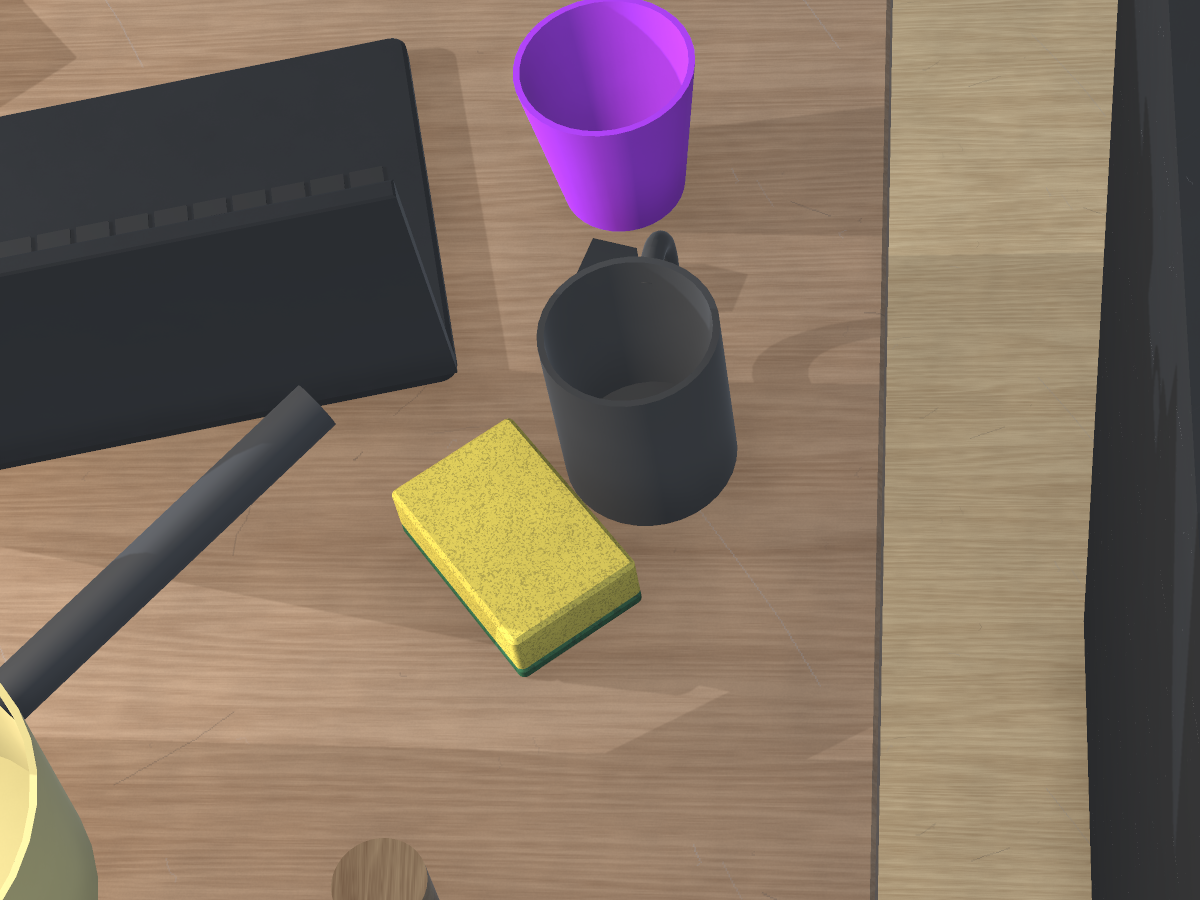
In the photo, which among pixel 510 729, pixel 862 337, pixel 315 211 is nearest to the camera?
pixel 315 211

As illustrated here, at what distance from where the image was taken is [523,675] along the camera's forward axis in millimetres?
1154

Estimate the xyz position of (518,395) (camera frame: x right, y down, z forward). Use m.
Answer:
(-0.037, -0.025, 1.236)

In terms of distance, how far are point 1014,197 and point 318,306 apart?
133.6 centimetres

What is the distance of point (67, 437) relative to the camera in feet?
4.02

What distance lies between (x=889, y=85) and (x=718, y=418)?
0.805ft

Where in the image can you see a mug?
(633,356)

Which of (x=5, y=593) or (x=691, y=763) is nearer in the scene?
(x=691, y=763)

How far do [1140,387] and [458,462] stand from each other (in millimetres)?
374

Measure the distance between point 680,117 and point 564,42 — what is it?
73 mm

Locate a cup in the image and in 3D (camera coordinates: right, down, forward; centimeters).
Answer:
(611, 89), at (0.5, -16.9, 128.6)

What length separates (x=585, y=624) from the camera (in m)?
1.15

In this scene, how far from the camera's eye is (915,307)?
7.643ft

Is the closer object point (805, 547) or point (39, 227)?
point (805, 547)

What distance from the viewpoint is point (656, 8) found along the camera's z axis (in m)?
1.24

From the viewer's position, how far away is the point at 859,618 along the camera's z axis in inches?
45.37

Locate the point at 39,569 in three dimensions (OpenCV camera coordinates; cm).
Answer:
(-24.9, 5.3, 121.6)

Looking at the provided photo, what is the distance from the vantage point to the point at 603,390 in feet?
4.01

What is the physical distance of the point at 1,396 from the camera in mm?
1171
